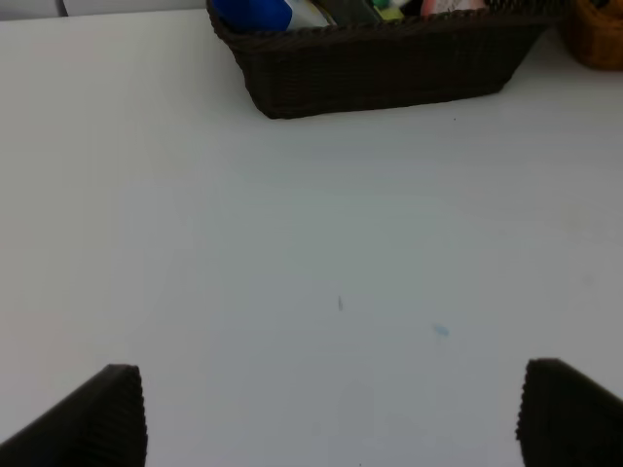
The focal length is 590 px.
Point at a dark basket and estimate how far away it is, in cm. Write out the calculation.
Location: (380, 73)
Endpoints: (235, 59), (524, 59)
Size in pixels = 524 − 235 = 289 px
Actual size ≈ 25.4 cm
Distance = focal length × actual size / size in pixels = 590 × 25.4 / 289 = 51.9 cm
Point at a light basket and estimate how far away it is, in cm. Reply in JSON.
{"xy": [594, 29], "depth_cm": 55.9}
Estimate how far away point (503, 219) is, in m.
0.48
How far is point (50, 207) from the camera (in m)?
0.47
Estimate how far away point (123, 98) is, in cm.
55.0
